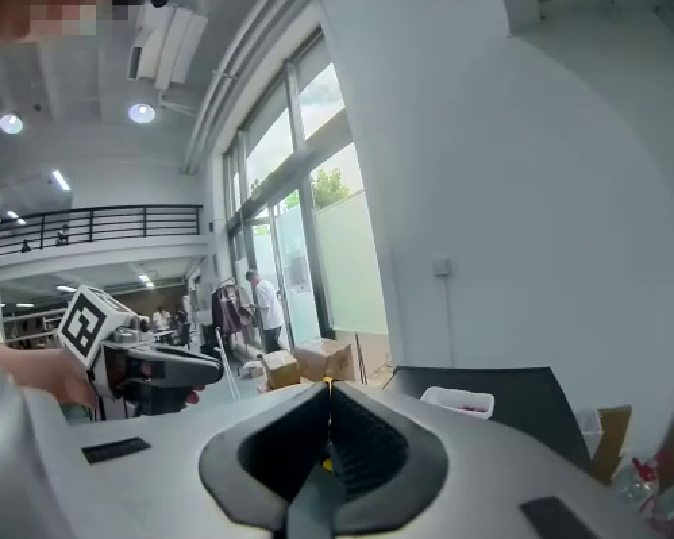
3D dist the point at (230, 103) to the point at (331, 291) ... 3.68 m
the point at (230, 103) depth value ... 2.74 m
nearer the camera, the point at (331, 291) or the point at (245, 235) ... The point at (331, 291)
